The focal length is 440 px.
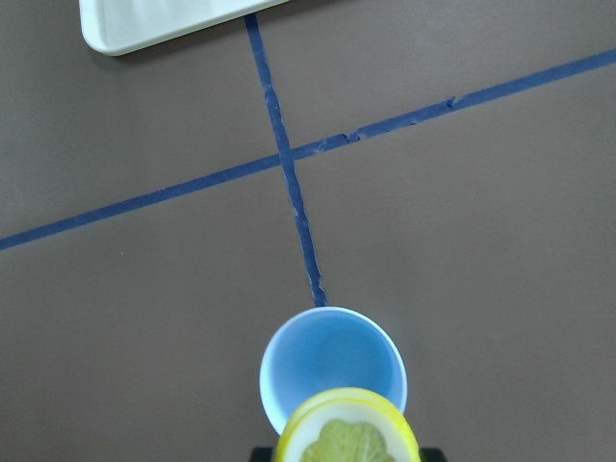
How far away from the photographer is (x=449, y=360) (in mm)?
300

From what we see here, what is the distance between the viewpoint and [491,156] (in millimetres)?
315

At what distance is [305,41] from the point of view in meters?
0.359

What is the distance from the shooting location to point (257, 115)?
35.8 centimetres

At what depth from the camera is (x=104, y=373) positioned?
13.75 inches

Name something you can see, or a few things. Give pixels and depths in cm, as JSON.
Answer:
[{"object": "lemon", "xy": [348, 433], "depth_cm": 13.2}, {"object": "cup", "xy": [333, 367], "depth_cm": 29.3}]

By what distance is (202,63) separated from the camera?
0.376m

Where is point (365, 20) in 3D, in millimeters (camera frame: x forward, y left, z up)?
(352, -44, 165)

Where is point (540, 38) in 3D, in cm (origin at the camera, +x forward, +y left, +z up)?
(32.1, -16.7, 13.8)

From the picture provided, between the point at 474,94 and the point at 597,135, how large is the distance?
0.283ft

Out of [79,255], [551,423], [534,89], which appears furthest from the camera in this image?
[79,255]

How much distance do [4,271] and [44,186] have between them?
0.081m

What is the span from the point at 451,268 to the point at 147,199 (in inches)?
9.60

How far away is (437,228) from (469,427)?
0.134m

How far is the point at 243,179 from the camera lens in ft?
1.153

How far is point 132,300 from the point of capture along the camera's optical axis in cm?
35.4

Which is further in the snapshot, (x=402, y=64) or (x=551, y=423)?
(x=402, y=64)

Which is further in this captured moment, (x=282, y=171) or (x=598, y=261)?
(x=282, y=171)
